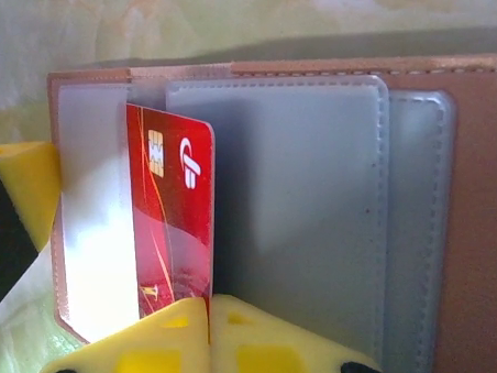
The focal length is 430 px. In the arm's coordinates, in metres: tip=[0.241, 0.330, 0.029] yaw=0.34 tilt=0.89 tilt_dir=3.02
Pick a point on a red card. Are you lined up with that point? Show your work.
Red card: at (172, 205)
Spot straight below the gripper: (252, 298)
Error right in the image ≈ -0.019 m
Error up in the image ≈ 0.022 m
Image right, in the arm's axes = (cos(yaw), sin(yaw)) = (cos(0.34), sin(0.34)) = (0.943, 0.333)
Image up, in the arm's axes = (-sin(yaw), cos(yaw)) = (-0.333, 0.943)
Move = error right * image right + error up * image up = -0.019 * (0.943, 0.333) + 0.022 * (-0.333, 0.943) = (-0.025, 0.014) m
New position = tip + move = (0.241, 0.330) + (-0.025, 0.014) = (0.216, 0.344) m
Length of the move = sqrt((-0.025)^2 + 0.014^2) = 0.029 m
Lined up (within 0.02 m)? 0.029 >= 0.02, so no
